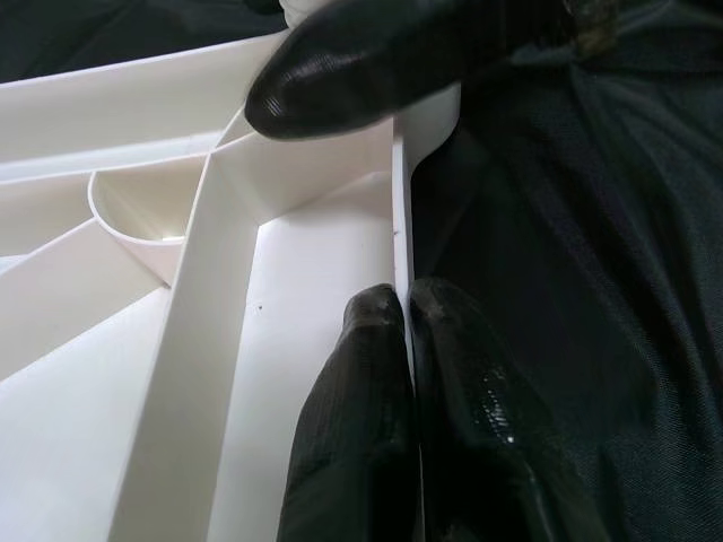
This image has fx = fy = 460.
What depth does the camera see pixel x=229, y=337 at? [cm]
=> 14.0cm, roughly.
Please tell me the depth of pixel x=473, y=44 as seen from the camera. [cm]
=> The camera is 10.0cm from pixel x=473, y=44.
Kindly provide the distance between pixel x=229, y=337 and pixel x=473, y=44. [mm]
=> About 104mm apart.
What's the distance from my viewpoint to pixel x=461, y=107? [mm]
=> It's about 181mm away.
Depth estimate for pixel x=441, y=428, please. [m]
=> It's about 0.064m away.
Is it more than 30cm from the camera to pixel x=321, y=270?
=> no
